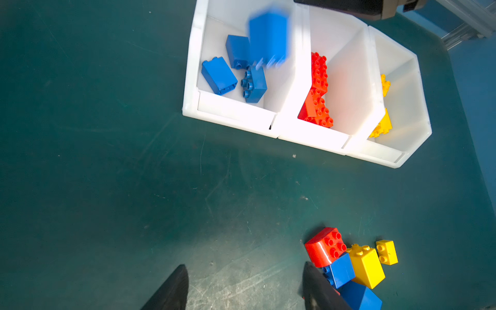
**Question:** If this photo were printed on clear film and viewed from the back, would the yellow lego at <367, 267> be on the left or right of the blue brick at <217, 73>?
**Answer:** Left

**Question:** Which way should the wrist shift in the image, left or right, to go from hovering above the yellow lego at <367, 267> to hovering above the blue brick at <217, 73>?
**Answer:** Left

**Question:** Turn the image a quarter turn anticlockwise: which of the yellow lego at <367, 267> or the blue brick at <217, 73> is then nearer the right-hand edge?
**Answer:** The yellow lego

